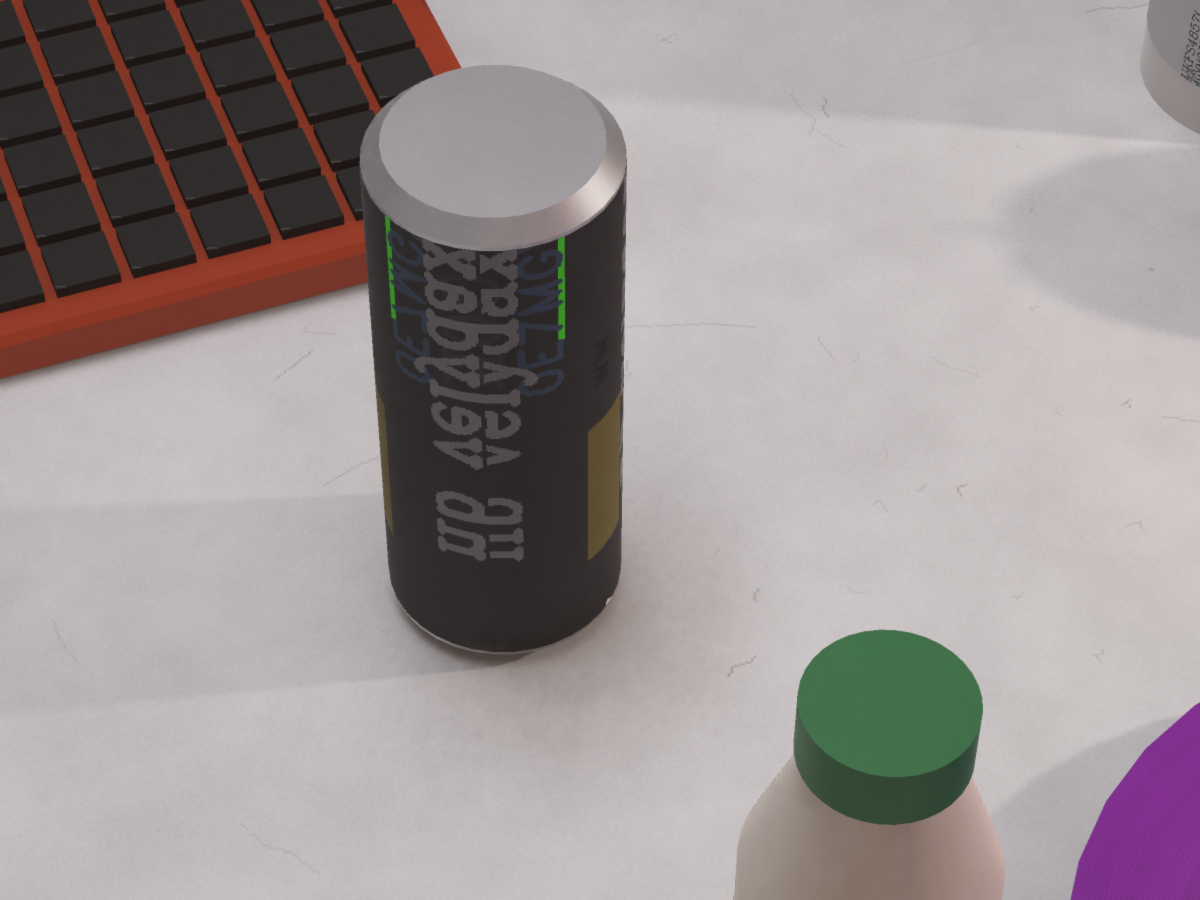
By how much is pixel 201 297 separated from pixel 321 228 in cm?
3.5

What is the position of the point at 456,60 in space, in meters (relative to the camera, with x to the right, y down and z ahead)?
(-0.038, -0.102, 0.812)

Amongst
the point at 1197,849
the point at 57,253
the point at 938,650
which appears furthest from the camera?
the point at 57,253

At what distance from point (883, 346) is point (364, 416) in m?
0.128

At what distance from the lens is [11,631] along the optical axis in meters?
0.699

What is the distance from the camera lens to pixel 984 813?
523 mm

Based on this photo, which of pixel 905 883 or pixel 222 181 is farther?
pixel 222 181

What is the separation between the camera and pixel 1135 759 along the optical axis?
676 millimetres

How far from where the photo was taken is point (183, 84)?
31.44 inches

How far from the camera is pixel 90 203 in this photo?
76.8cm

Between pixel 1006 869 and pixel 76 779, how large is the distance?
0.201 meters

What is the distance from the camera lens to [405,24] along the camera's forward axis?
0.815 metres

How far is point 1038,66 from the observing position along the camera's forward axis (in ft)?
2.725

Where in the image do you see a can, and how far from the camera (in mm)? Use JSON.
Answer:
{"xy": [498, 352], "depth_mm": 618}

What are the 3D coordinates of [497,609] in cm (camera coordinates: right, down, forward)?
(-2.2, 3.5, 67.8)

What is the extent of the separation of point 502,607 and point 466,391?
0.069 meters

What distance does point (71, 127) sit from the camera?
792 mm

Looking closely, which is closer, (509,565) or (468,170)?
(468,170)
